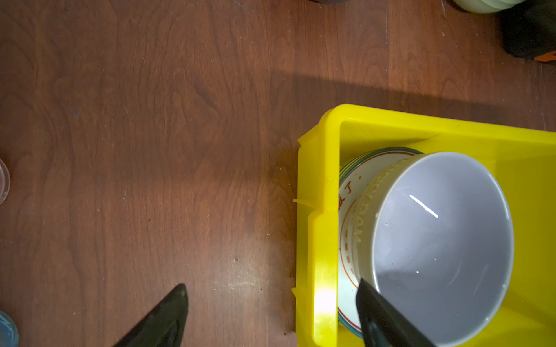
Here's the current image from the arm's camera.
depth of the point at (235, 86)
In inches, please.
approximately 8.9 inches

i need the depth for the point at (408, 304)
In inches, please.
approximately 7.4 inches

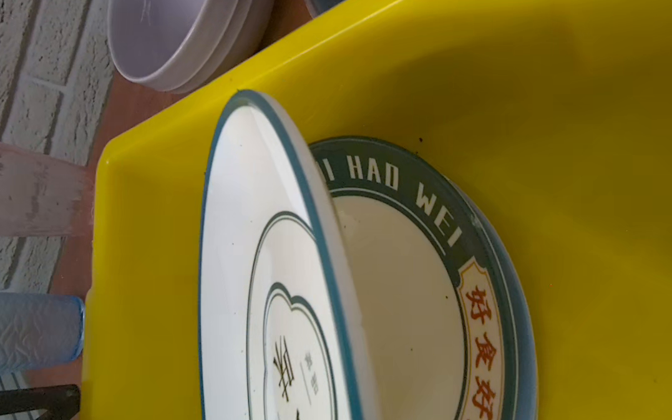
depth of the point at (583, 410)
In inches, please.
approximately 6.4 inches

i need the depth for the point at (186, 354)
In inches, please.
approximately 10.9 inches

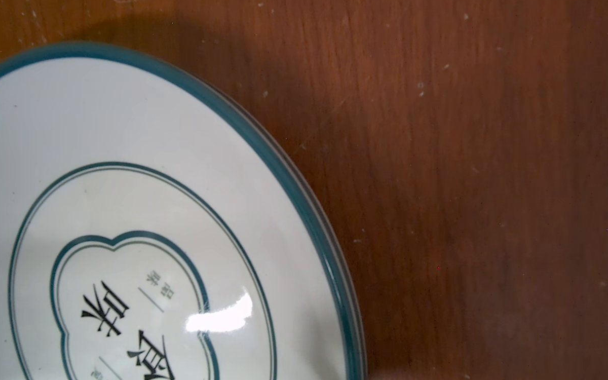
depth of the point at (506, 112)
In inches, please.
approximately 4.2 inches

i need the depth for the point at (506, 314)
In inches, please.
approximately 4.3 inches

